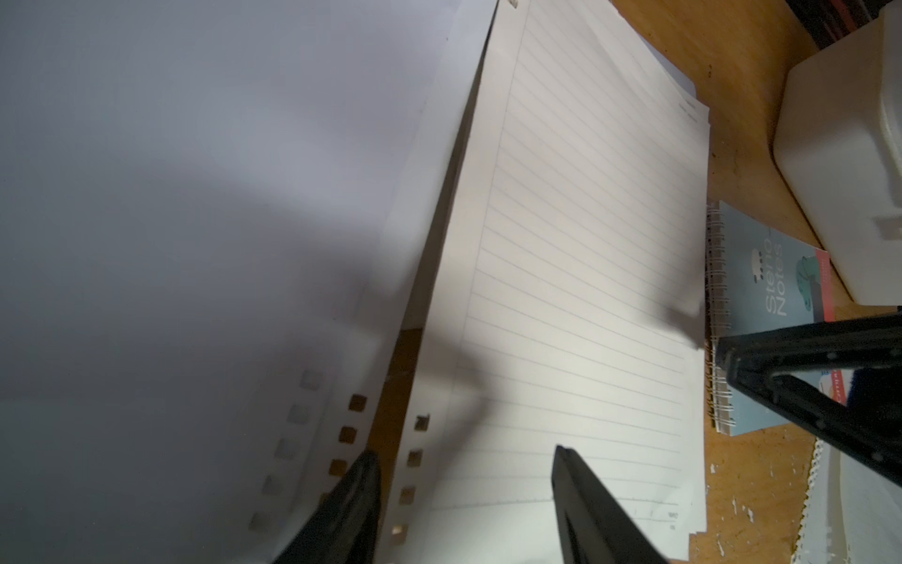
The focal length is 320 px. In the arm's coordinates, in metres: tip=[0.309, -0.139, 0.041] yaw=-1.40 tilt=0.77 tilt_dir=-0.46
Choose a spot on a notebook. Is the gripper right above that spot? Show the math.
Notebook: pixel (559, 359)
Spot straight below the gripper: (431, 441)
Gap right in the picture ≈ 0.057 m
Gap up in the picture ≈ 0.025 m
Picture right, in the arm's axes = (cos(yaw), sin(yaw)) = (cos(-1.40), sin(-1.40)) = (0.170, -0.985)
Picture up, in the arm's axes = (-sin(yaw), cos(yaw)) = (0.985, 0.170)
Move = gap right · picture right + gap up · picture up = 0.057 · (0.170, -0.985) + 0.025 · (0.985, 0.170) = (0.034, -0.052) m
Goal = tip + move = (0.309, -0.139) + (0.034, -0.052) = (0.343, -0.191) m
Length of the move = √(0.034² + (-0.052)²) = 0.062 m
Lined up (within 0.02 m)? 0.062 ≥ 0.02, so no
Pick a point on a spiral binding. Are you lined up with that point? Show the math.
Spiral binding: pixel (715, 265)
Spot straight below the gripper: (431, 441)
Gap right in the picture ≈ 0.216 m
Gap up in the picture ≈ 0.078 m
Picture right, in the arm's axes = (cos(yaw), sin(yaw)) = (cos(-1.40), sin(-1.40)) = (0.170, -0.985)
Picture up, in the arm's axes = (-sin(yaw), cos(yaw)) = (0.985, 0.170)
Move = gap right · picture right + gap up · picture up = 0.216 · (0.170, -0.985) + 0.078 · (0.985, 0.170) = (0.114, -0.200) m
Goal = tip + move = (0.309, -0.139) + (0.114, -0.200) = (0.423, -0.339) m
Length of the move = √(0.114² + (-0.200)²) = 0.230 m
Lined up (within 0.02 m)? 0.230 ≥ 0.02, so no
